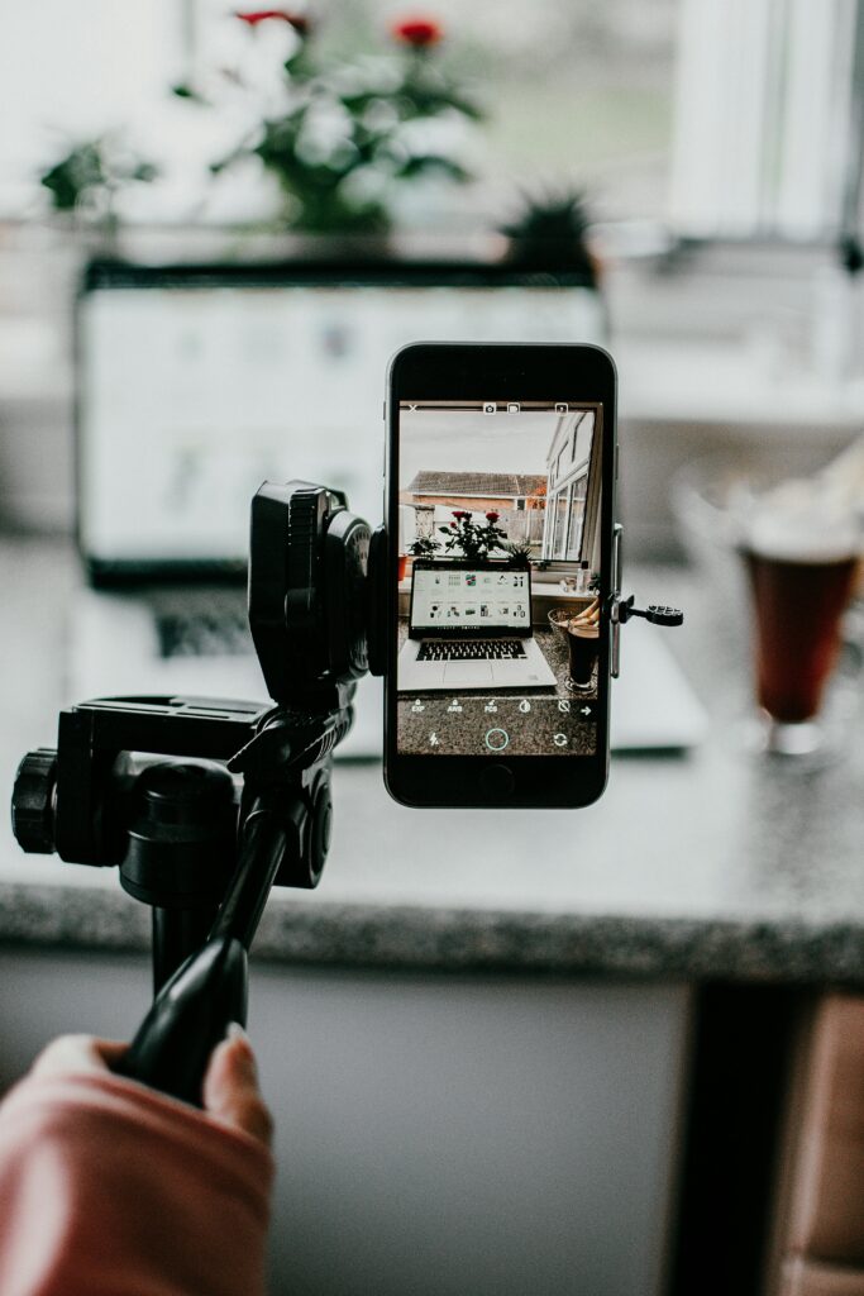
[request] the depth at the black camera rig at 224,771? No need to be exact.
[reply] The black camera rig at 224,771 sits about 23 in away.
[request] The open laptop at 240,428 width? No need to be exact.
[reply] I'd estimate 13 in.
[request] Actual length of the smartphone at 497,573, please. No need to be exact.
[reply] I'd say 5 in.
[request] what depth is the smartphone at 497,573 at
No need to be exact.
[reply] It's roughly 20 in from the lens.
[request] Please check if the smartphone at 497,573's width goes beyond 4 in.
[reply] No
